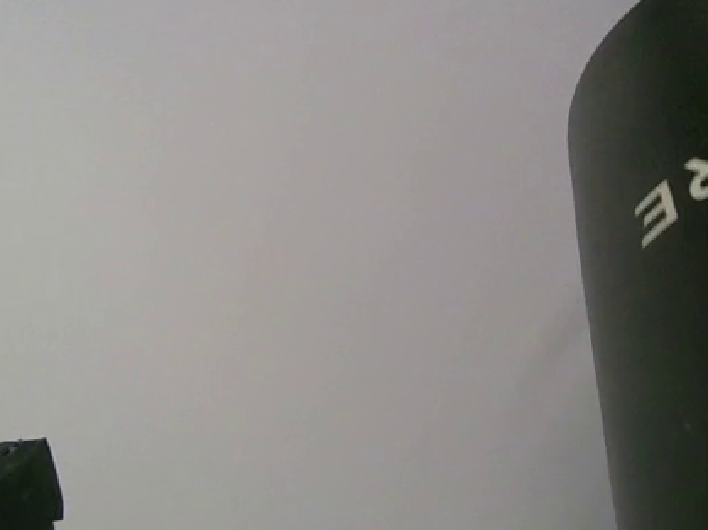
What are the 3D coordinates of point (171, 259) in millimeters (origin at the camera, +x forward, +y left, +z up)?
(419, 103, 4)

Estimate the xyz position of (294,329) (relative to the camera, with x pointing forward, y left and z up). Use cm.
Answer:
(43.7, 3.5, -3.8)

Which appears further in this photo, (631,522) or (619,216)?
(619,216)

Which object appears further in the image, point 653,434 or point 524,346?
point 524,346

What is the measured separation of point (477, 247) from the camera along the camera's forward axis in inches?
19.82

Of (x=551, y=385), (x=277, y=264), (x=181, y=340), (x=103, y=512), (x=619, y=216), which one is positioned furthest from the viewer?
(x=551, y=385)

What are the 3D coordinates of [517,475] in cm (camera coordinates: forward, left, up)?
(47.0, -10.4, -13.3)

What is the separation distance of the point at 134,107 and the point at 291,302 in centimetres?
14.9

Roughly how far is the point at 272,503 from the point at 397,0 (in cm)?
35.8

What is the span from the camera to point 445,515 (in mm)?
443

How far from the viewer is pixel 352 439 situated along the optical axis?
434mm

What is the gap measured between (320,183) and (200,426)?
6.53 inches

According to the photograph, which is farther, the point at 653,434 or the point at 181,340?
the point at 181,340

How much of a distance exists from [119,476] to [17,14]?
26.7 centimetres

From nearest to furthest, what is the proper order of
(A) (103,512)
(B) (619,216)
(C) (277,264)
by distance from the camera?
(B) (619,216), (A) (103,512), (C) (277,264)

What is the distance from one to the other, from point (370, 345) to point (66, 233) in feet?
0.613

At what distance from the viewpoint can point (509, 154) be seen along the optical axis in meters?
0.536

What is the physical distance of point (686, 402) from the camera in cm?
8.8

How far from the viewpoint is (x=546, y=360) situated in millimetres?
501

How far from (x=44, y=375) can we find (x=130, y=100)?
165 millimetres

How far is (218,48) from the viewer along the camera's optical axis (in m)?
0.464

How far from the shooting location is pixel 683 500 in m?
0.083

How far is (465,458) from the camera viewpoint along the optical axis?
18.02 inches
